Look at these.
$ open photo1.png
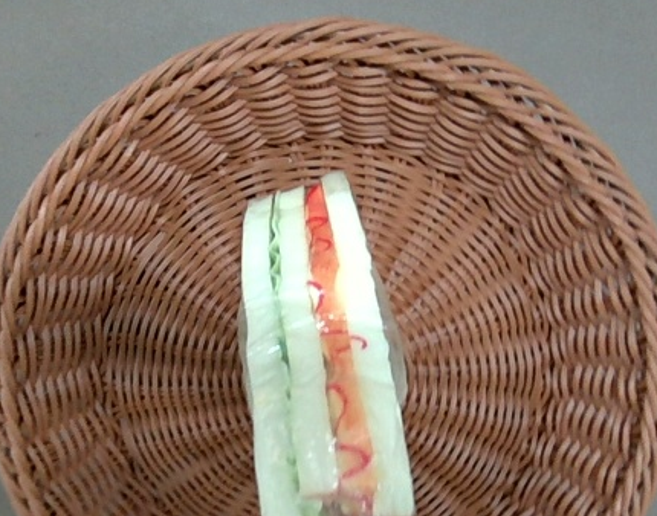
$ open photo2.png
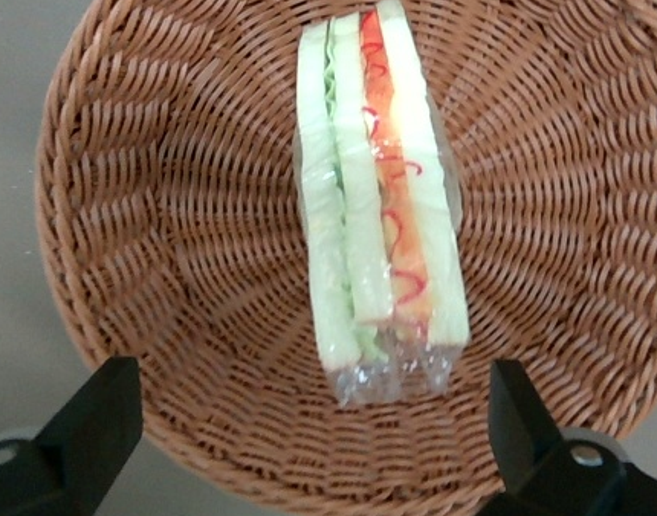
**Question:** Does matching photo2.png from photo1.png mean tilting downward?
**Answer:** yes

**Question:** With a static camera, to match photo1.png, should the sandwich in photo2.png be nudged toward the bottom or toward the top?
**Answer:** toward the bottom

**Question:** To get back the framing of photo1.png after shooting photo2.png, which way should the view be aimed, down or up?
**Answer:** up

